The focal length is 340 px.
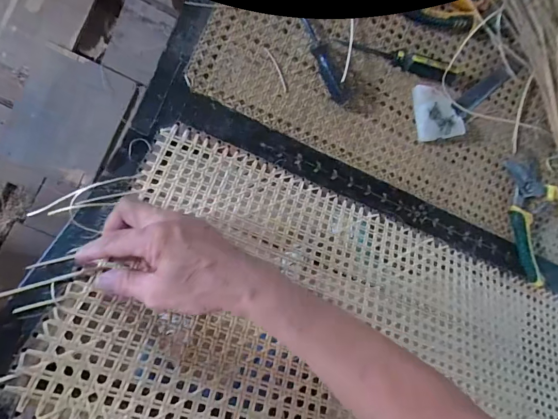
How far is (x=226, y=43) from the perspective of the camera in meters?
0.410

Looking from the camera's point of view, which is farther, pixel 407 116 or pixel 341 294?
pixel 407 116

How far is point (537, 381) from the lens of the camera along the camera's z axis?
1.460ft

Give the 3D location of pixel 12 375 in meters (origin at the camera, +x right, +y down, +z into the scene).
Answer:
(-0.203, 0.126, 0.262)

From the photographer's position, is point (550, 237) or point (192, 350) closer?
point (192, 350)

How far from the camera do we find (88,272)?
0.320 metres

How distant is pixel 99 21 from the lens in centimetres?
109.0

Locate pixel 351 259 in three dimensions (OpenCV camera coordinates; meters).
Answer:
(0.088, 0.060, 0.417)

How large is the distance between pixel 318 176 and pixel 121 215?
0.236 metres

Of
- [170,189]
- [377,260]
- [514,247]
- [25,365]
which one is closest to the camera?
[25,365]

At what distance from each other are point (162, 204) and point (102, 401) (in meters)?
0.190

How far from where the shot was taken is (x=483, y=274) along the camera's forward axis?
1.567ft

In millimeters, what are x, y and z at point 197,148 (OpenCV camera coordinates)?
(-96, -72, 407)

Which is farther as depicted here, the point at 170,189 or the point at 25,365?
the point at 170,189

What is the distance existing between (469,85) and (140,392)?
0.527m

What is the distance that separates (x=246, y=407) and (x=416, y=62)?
1.435 ft

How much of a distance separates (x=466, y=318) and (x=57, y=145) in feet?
3.862

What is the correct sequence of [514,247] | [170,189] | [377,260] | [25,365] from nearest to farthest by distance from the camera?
[25,365] → [170,189] → [377,260] → [514,247]

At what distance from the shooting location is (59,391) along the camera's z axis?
270mm

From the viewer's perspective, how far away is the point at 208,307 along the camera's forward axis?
0.910ft

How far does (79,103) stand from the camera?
3.546 feet

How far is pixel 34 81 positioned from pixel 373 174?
110.3 cm

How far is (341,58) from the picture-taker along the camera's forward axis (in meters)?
0.434
